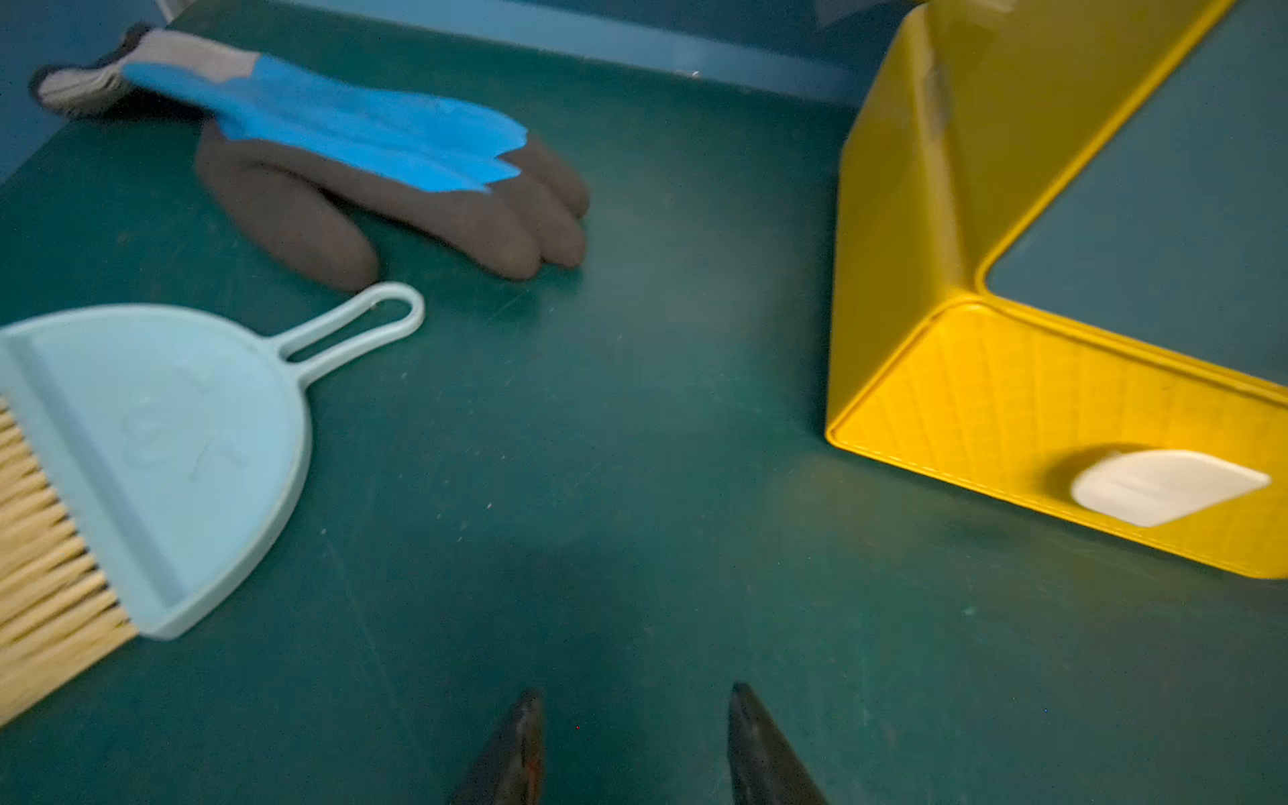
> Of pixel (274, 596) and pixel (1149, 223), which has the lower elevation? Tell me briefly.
It's pixel (274, 596).
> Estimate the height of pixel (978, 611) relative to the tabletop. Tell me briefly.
It's 0.000 m up.
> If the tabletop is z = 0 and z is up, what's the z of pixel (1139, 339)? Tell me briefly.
It's 0.081 m up.
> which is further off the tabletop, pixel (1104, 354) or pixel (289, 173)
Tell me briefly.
Pixel (1104, 354) is higher.
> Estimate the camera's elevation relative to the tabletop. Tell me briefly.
It's 0.149 m up.
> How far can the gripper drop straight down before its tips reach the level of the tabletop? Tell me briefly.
The drop is 0.042 m.
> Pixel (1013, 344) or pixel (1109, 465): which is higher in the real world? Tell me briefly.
Pixel (1013, 344) is higher.
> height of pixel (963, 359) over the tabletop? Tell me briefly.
Its height is 0.059 m.
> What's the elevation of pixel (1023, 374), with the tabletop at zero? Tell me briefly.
It's 0.060 m up.
